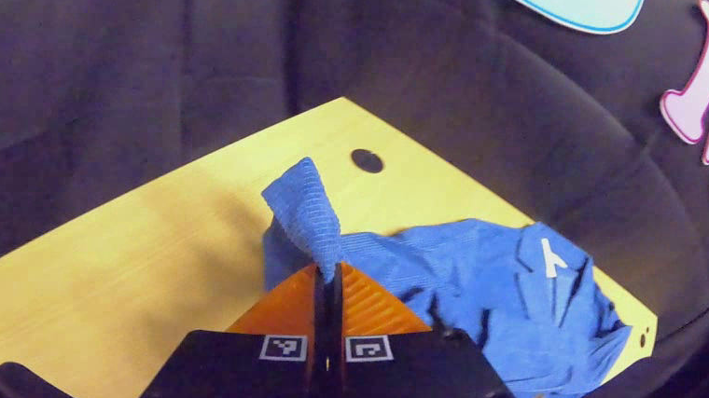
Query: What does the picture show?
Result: A gripper with orange fingers holds part of a blue garment lying on a yellow board, with dark fabric around it.
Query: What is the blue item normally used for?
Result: Wearing as clothing
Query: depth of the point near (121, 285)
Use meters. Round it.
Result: 0.20
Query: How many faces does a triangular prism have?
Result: A triangular prism has five faces.
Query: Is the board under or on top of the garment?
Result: Under
